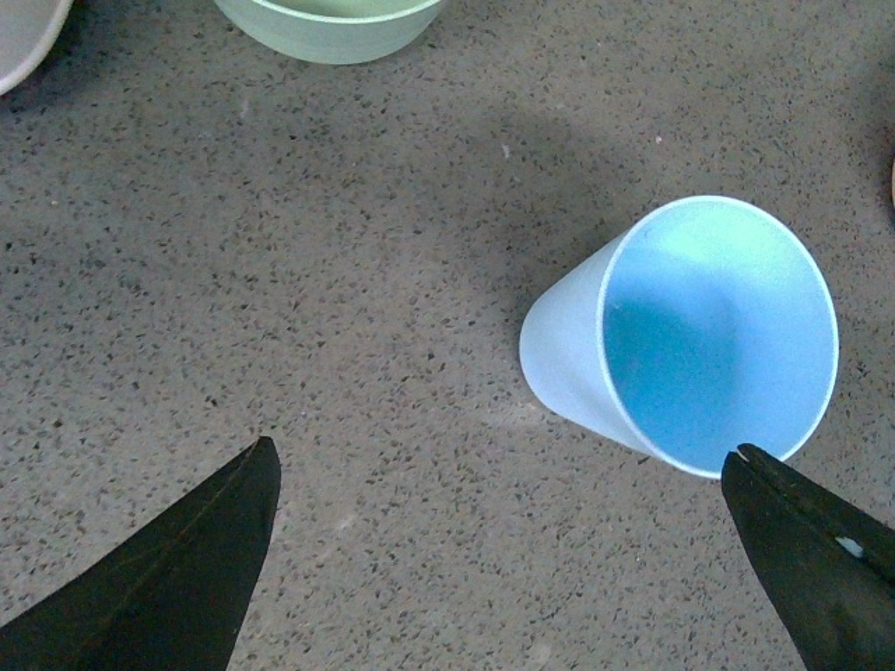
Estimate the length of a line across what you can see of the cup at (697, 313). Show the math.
Actual size ≈ 7.6 cm
Edges: (636, 449), (747, 205)
Size in the image = √((747 - 636)² + (449 - 205)²) = 268 px
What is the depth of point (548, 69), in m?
0.241
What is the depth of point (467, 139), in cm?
22.8
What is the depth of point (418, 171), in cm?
22.1
